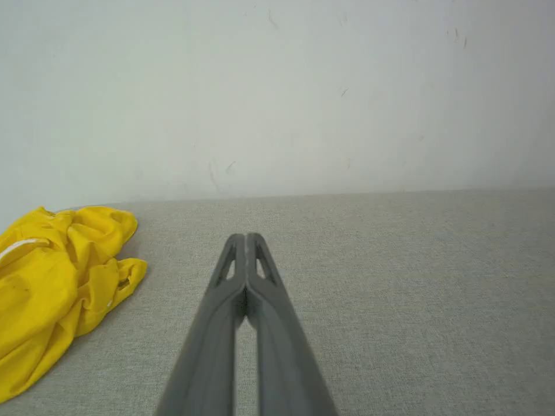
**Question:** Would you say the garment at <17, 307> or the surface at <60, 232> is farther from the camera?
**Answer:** The surface at <60, 232>, I'd say.

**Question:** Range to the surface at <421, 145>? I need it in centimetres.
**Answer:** It's about 54.0 centimetres away.

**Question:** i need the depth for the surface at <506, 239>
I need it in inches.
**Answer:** I'd estimate 13.5 inches.

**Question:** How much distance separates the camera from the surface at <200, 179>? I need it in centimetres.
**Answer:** Roughly 55.2 centimetres.

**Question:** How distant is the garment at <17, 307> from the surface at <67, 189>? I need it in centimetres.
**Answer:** Around 43.3 centimetres.

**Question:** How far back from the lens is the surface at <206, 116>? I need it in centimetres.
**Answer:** Somewhere near 48.2 centimetres.

